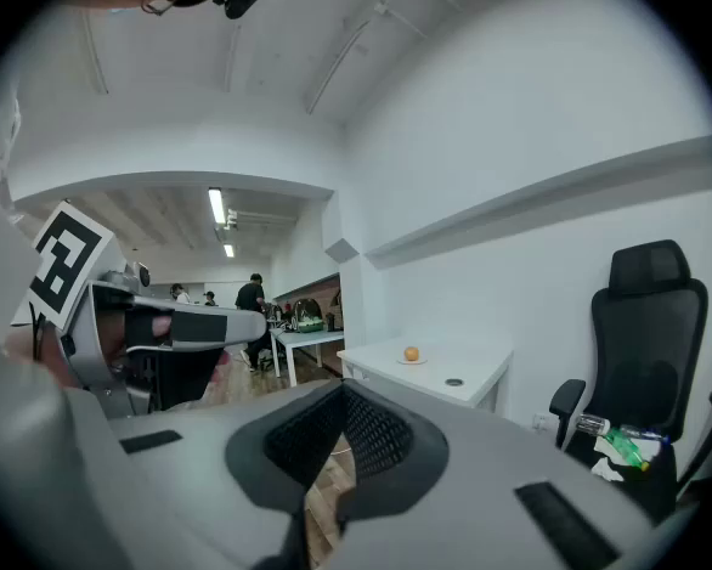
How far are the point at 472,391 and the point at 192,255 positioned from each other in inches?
268.70

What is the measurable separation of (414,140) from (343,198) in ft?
2.58

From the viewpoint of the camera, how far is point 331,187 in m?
1.62

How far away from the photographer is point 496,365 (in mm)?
608

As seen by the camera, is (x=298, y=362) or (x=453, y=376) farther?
(x=298, y=362)

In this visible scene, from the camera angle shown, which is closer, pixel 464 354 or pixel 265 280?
pixel 464 354

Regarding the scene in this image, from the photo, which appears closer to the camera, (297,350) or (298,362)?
(298,362)

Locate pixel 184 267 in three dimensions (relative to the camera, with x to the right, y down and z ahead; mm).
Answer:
(-5212, -533, 4312)

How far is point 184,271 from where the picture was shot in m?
4.31

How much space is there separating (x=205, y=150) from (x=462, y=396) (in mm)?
2194

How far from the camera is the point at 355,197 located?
1.66m

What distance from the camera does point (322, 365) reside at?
9.193 feet

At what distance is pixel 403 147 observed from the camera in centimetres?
113.5

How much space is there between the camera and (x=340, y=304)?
2.03 m

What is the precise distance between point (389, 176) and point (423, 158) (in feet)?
1.06

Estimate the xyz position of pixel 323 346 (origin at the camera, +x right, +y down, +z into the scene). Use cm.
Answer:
(-50.5, 98.1, 278.6)

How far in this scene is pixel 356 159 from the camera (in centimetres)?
162.7

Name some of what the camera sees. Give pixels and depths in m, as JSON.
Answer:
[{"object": "food", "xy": [412, 355], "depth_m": 0.814}]
